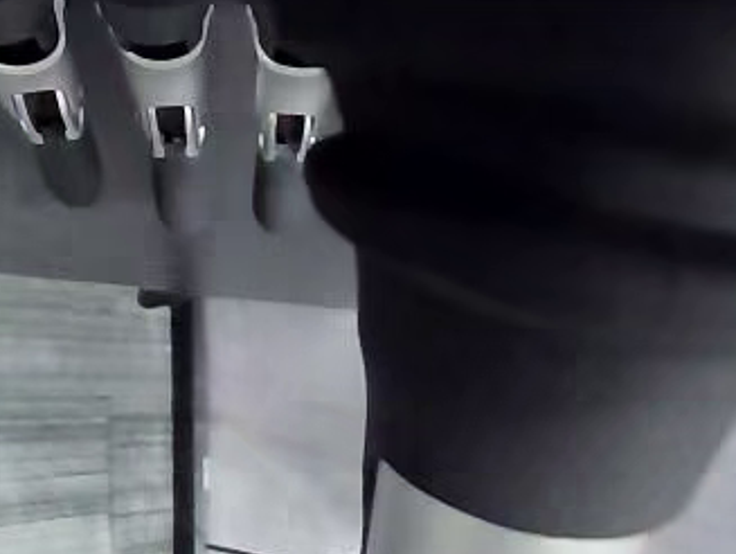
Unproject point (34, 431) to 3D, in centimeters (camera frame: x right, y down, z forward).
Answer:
(-31.0, 14.3, 60.1)

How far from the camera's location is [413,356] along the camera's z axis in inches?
2.39

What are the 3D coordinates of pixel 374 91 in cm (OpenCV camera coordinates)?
(0.0, -1.4, 5.4)

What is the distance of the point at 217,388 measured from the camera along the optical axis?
28.96 inches

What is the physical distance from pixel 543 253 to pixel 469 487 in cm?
2.3

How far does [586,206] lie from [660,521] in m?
0.028

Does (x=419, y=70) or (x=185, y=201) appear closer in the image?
(x=419, y=70)

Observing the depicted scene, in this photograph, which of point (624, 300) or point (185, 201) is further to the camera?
point (185, 201)

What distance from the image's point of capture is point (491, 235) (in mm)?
52

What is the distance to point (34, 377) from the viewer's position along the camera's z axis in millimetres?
608

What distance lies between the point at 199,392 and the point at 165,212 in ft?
1.910

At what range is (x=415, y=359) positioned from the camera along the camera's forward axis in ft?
0.199

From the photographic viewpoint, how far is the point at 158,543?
2.186ft

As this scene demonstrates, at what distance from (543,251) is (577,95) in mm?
11

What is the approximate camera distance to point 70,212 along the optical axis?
0.261m

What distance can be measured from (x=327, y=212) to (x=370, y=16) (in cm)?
1.7

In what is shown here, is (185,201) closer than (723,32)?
No

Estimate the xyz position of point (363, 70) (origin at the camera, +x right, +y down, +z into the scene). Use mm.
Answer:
(-1, -16, 54)

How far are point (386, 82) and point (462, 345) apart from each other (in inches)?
0.86

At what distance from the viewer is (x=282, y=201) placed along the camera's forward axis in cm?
13.7

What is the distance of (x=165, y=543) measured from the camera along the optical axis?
0.672 metres
